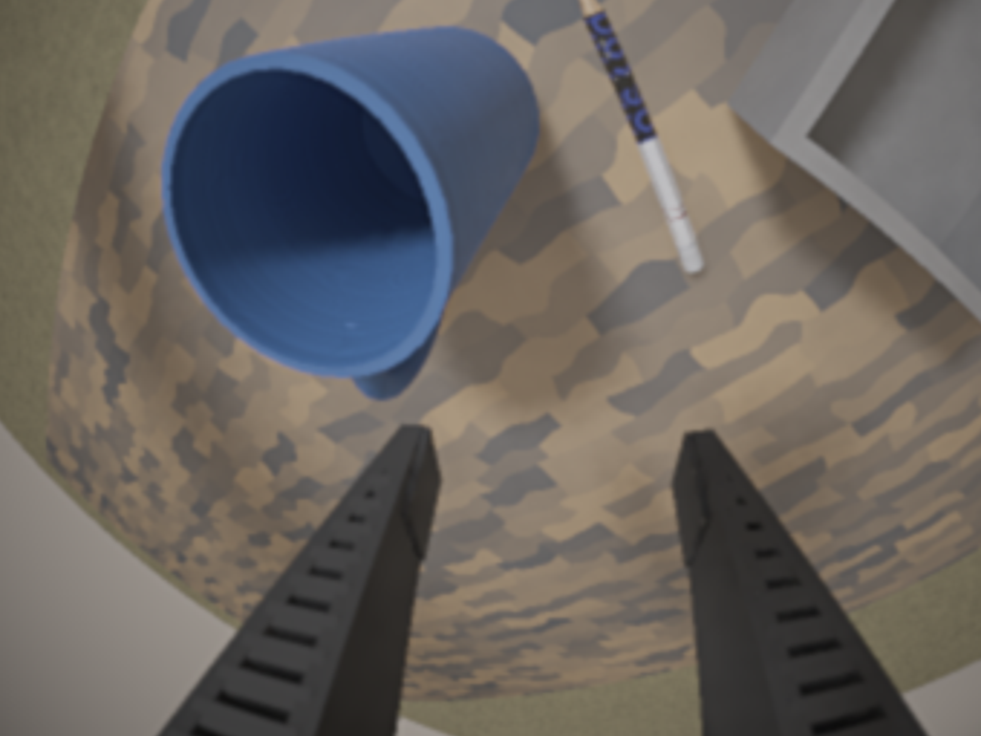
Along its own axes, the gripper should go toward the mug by 8 cm to the left and 1 cm up.
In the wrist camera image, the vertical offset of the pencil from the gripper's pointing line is 3 cm up.
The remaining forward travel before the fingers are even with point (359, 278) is 7 cm.
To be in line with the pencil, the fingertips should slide 3 cm to the right.
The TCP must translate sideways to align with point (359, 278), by 6 cm to the left.
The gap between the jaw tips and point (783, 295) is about 16 cm.
